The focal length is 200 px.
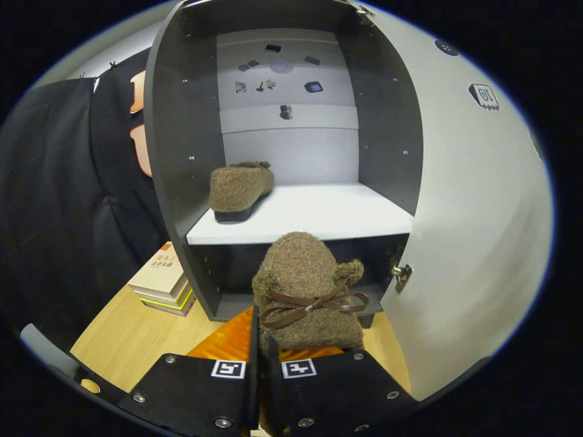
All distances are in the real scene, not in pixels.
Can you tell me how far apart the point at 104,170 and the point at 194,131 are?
29.79 inches

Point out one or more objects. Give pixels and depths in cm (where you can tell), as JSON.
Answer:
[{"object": "white shelf", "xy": [329, 212], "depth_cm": 29.5}, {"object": "brown shoe", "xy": [310, 291]}]

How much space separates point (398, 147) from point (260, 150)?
310mm

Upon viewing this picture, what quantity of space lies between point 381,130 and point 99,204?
1109 millimetres

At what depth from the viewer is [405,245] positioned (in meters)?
0.27

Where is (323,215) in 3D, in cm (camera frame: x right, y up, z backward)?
(4.7, 0.5, -28.2)

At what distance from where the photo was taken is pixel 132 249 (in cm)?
75.7

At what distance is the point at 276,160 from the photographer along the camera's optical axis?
46.4 cm

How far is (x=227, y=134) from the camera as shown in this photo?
0.42 metres

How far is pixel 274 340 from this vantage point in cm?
8.7

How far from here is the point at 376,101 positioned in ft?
1.01

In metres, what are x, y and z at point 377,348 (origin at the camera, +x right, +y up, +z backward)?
(0.204, -0.317, -0.314)

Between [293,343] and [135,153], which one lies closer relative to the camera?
[293,343]

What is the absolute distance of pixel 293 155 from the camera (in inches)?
18.14

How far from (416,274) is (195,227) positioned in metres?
0.32

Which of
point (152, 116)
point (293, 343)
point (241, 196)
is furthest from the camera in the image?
point (241, 196)

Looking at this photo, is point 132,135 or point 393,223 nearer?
point 393,223

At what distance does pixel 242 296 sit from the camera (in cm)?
34.7
